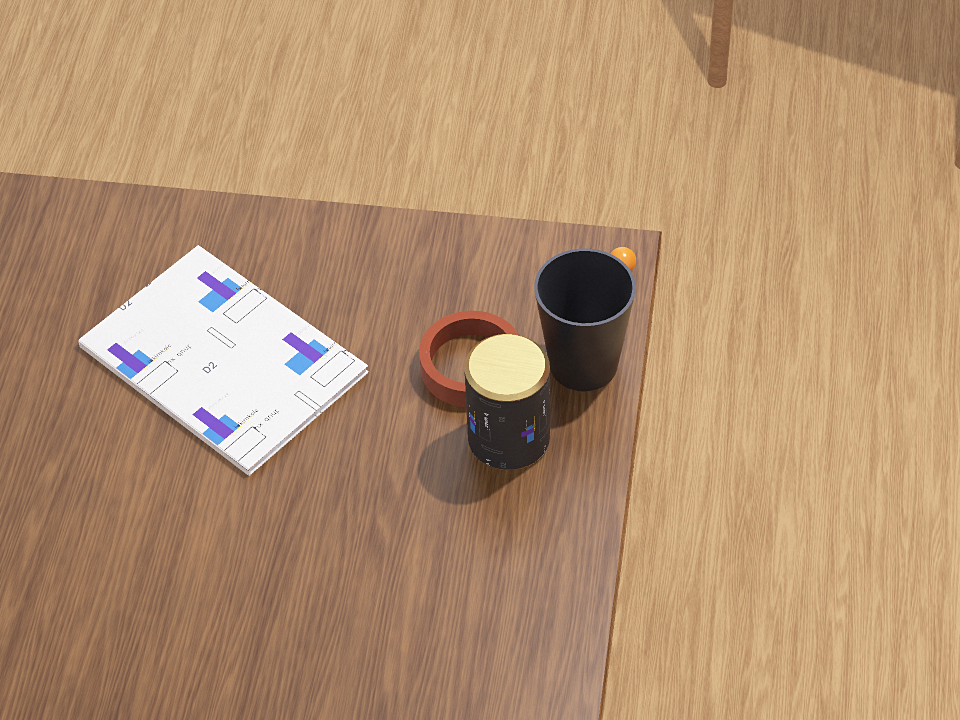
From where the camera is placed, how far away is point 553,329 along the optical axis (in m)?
1.97

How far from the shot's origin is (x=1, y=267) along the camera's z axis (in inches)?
84.76

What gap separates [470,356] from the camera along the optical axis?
1929 millimetres

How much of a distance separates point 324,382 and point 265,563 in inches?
7.69

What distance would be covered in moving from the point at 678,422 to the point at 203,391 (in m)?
0.99

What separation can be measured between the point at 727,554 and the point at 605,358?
81.5cm

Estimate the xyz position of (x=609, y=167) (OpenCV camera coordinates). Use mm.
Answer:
(184, -274, 3165)

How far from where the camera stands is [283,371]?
2.05 m

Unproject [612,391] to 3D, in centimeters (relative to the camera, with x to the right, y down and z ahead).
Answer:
(12.2, 2.9, 204.0)

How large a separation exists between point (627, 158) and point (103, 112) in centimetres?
77.1

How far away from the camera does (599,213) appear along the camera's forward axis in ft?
10.21

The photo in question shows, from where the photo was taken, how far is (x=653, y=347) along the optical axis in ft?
9.71

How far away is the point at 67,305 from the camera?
2121 mm

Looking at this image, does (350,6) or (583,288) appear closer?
(583,288)

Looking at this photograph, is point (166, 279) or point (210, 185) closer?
point (166, 279)

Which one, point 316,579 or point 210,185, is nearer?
point 316,579

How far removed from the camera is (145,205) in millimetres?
2198
